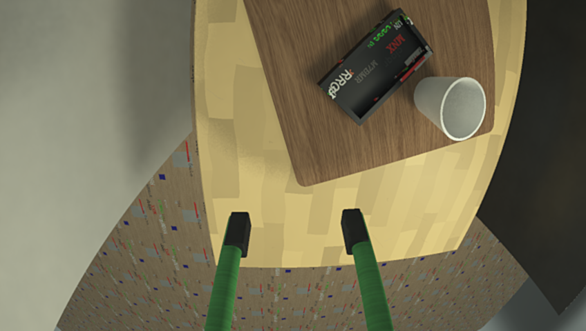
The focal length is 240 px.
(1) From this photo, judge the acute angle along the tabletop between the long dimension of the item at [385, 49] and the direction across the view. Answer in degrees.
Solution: 47°
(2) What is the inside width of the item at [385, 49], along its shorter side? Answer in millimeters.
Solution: 60 mm
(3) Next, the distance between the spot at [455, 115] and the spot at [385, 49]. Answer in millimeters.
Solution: 131 mm
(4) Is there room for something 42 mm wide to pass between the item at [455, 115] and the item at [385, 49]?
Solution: nope
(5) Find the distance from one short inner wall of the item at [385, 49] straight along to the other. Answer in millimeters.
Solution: 131 mm
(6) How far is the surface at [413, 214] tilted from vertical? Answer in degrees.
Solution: 90°
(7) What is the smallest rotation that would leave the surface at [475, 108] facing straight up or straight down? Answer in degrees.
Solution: 81°
